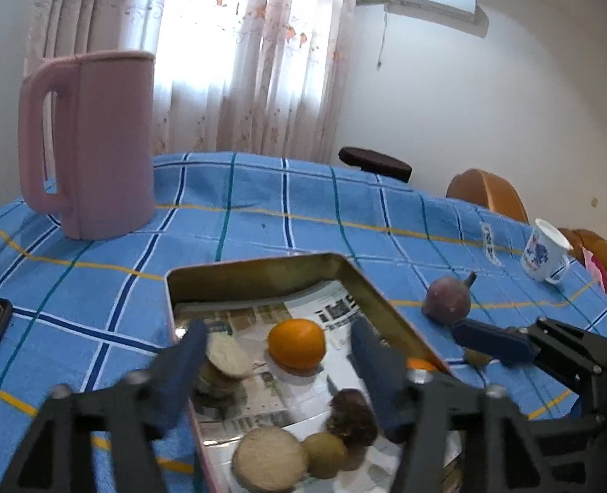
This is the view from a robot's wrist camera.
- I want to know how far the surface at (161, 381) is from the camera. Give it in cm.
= 7.0
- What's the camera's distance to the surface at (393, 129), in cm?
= 231.8
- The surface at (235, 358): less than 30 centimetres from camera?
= Yes.
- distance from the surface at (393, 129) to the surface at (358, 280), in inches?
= 98.4
